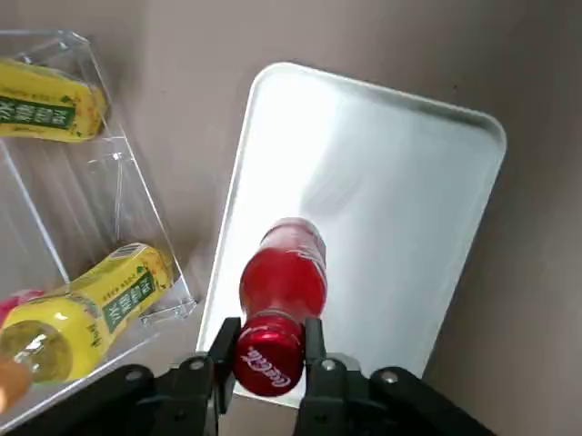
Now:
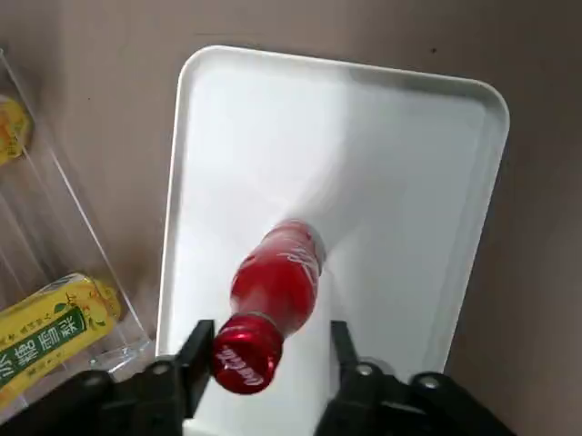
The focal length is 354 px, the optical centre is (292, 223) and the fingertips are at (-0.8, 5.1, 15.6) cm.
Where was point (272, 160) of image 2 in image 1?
[314, 161]
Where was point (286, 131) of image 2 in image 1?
[328, 138]
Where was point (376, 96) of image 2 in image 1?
[400, 117]
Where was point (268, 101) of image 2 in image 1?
[318, 112]
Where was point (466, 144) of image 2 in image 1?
[469, 163]
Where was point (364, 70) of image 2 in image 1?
[391, 94]
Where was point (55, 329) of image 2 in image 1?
[138, 287]
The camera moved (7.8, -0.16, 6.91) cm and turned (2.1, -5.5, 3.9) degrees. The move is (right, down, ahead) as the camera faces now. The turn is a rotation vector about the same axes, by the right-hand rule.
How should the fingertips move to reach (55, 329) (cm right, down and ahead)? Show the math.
Match in image 1: (138, 287)
Lens distortion: small
Corrected for the turn = (138, 287) rotated by (-2.1, 5.5, -3.9) degrees = (181, 307)
Shift in x = 181 - 55 = 126 px
Pixels from centre = 181 - 292 = -111 px
Depth = (focal length · move right - pixels from centre · move ahead) / shift = (354 · 7.8 - (-111) · 6.91) / 126 = (2761.2 - (-767.01)) / 126 = 3528.21 / 126 = 28.0 cm
Right of the camera ≈ -19.0 cm
Down from the camera ≈ 8.5 cm
From the fingertips = (right, down, depth) - fingertips = (-19.0, 8.5, 28.0) - (-0.8, 5.1, 15.6) = (-18.2, 3.4, 12.4) cm
Is that point where the fingertips would close? no
